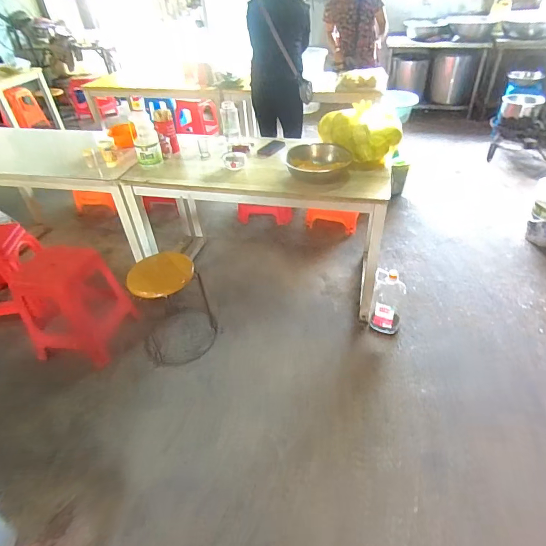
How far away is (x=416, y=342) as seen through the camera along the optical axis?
1774 millimetres

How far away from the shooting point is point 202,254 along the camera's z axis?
2.359 m

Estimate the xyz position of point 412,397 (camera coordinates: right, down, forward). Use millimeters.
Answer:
(593, 529, 1557)

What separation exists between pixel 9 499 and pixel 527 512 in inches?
69.34

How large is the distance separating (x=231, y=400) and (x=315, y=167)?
1.088 metres

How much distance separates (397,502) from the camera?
1265 millimetres

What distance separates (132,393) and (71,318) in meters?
0.462

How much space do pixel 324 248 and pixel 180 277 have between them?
39.43 inches

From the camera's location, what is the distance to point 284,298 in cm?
205.7

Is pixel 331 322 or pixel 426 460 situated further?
pixel 331 322

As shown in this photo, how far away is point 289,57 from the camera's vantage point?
235.9 cm

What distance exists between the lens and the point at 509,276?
206.3cm

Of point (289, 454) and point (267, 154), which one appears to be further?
point (267, 154)

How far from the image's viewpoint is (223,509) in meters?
1.307

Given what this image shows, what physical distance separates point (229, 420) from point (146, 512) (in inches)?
16.26

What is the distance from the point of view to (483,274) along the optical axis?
2118mm

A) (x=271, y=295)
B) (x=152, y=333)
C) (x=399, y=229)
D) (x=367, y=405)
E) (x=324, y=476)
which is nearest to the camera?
(x=324, y=476)

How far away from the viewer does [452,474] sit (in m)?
1.330

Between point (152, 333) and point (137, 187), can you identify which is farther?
point (152, 333)

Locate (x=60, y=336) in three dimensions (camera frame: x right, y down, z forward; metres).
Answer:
(-0.963, 0.290, 1.764)

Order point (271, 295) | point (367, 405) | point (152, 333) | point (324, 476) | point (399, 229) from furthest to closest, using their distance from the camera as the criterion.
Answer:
point (399, 229) → point (271, 295) → point (152, 333) → point (367, 405) → point (324, 476)

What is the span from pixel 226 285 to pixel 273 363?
1.880ft

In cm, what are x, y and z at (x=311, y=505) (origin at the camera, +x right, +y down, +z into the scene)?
(13.4, 79.8, 128.0)
